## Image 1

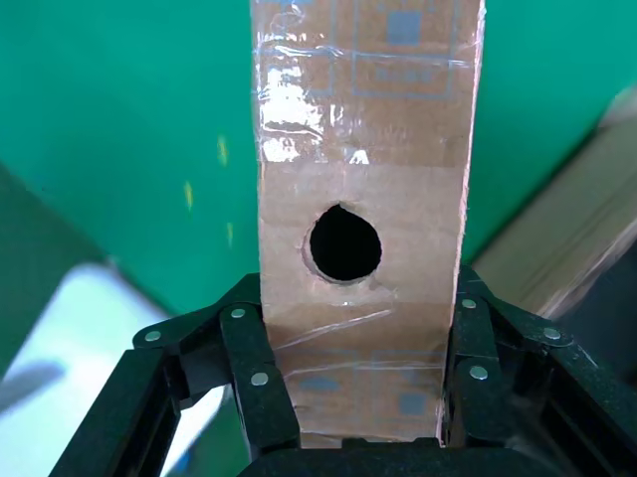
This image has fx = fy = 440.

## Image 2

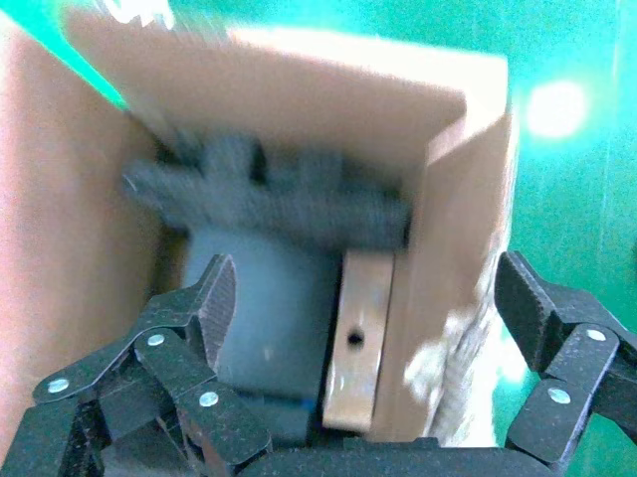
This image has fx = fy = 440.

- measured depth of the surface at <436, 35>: 0.419 meters
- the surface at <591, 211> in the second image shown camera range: 0.422 meters
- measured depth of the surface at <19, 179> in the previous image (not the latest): 0.536 meters
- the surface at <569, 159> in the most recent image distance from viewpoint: 0.421 meters
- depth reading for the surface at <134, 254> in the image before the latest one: 0.508 meters
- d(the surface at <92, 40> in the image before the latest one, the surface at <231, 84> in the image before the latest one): 0.163 meters
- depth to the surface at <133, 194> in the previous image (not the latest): 0.493 meters
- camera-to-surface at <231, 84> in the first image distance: 0.442 meters
